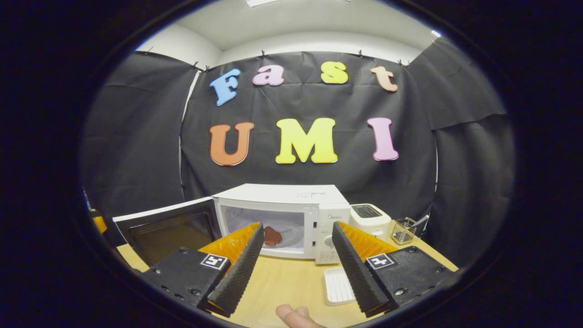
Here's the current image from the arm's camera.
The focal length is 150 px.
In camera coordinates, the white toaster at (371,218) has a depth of 40.9 cm.
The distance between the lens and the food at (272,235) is 48.2 cm.
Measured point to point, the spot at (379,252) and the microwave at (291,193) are 42.4 cm apart.
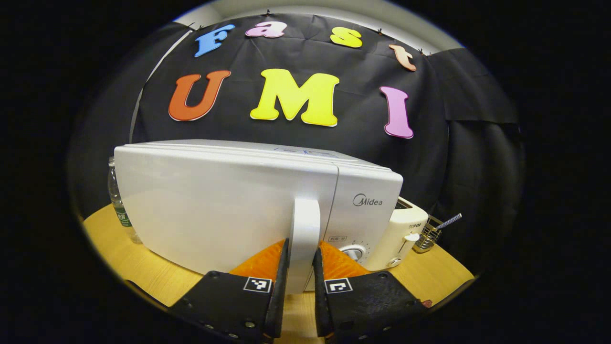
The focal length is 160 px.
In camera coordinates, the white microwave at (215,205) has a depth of 11.3 cm.
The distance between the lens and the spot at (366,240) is 13.8 cm.
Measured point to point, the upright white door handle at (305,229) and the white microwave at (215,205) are 8.0 cm apart.
